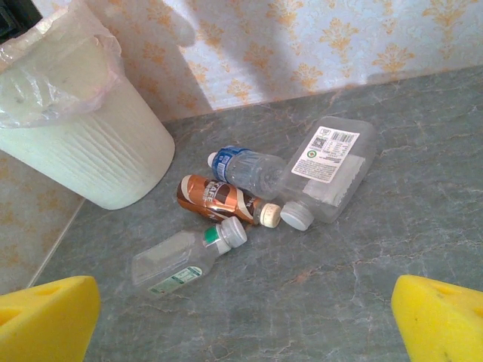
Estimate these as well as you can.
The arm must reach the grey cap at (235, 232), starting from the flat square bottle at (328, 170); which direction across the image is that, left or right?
left
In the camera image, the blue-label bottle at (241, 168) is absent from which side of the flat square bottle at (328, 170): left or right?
right
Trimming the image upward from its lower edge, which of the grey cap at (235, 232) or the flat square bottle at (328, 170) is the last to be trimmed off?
the flat square bottle
